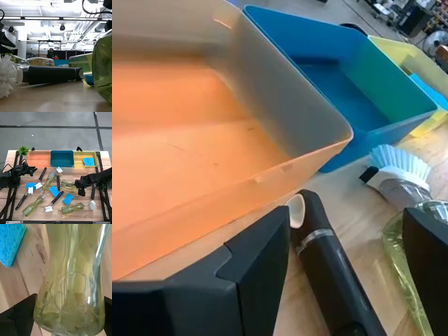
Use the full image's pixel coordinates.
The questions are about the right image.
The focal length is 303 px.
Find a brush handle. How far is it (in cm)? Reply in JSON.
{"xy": [331, 271], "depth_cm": 20.0}
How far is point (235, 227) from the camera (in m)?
0.22
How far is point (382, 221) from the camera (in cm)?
31.5
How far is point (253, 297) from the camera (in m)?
0.06
